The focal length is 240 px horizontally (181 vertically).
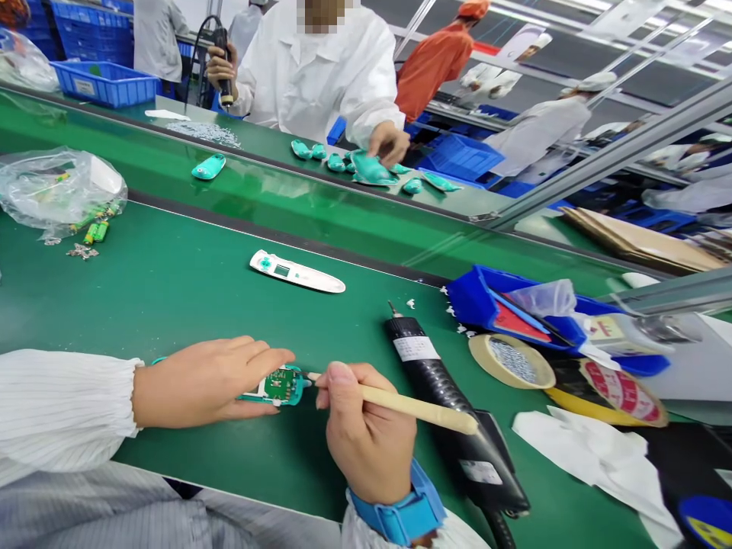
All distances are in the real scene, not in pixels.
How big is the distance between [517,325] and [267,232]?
0.351m

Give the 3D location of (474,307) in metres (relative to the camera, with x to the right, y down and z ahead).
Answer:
(0.125, 0.057, 0.442)

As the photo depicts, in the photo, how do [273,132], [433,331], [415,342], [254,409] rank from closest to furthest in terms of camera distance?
[254,409]
[415,342]
[433,331]
[273,132]

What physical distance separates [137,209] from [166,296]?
0.202 metres

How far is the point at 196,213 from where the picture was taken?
0.308 meters

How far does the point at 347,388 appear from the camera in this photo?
18.5 cm

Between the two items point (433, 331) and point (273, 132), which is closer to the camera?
point (433, 331)

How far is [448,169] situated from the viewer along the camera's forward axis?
3.120 m

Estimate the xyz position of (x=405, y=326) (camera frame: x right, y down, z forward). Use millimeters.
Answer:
(39, 80, 347)

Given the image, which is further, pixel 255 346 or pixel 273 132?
pixel 273 132

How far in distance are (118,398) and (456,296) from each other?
0.461m

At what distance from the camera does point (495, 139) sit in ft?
11.241

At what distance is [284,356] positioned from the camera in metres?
0.191

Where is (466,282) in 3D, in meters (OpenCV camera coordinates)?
(0.127, 0.015, 0.480)

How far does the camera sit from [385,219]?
74.5 cm

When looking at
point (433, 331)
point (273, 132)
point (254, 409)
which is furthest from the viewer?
point (273, 132)

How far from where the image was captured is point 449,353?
0.405 meters

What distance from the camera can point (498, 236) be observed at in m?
0.866

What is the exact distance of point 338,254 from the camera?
1.366 feet

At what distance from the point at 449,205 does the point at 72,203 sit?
0.992 m

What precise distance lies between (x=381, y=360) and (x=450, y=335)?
135 mm

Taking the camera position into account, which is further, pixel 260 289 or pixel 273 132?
pixel 273 132

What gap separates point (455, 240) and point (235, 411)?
0.765 metres
